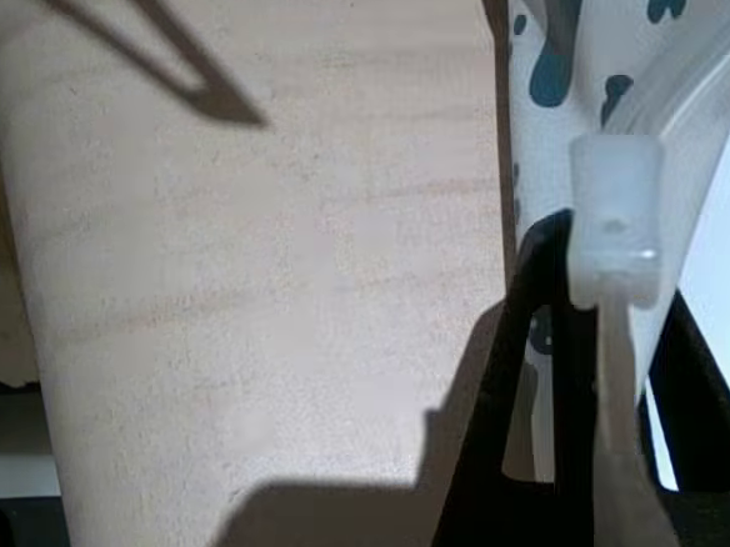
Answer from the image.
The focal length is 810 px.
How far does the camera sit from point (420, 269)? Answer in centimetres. ~15.3 cm
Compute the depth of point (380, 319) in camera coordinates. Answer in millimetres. ~149 mm
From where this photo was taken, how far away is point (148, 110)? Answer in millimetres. ~171 mm
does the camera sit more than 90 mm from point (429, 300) yes
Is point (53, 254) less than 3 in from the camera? no
